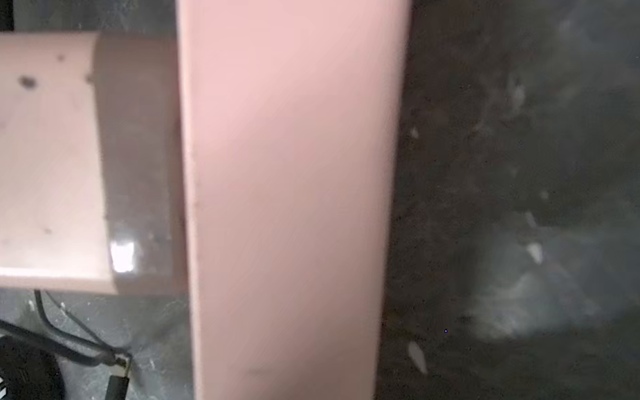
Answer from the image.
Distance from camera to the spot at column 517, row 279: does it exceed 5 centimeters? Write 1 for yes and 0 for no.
1

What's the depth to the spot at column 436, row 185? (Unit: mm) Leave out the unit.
89

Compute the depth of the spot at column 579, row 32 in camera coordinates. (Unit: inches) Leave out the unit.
2.7

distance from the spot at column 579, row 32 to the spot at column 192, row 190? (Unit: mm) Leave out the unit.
59

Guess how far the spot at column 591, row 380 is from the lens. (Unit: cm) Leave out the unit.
7.9

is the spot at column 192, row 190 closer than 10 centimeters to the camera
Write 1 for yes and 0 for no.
1

